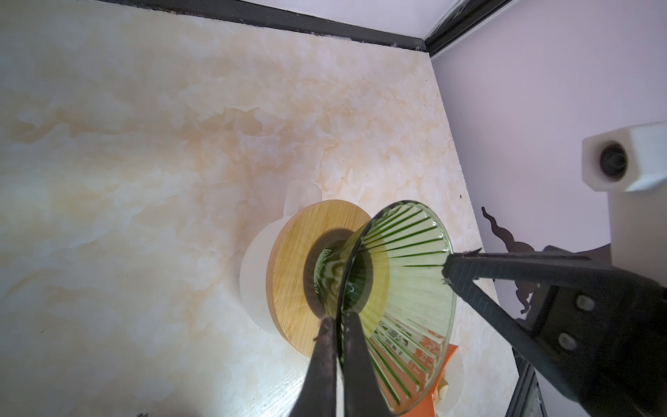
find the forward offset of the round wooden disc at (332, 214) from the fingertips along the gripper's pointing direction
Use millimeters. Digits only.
80
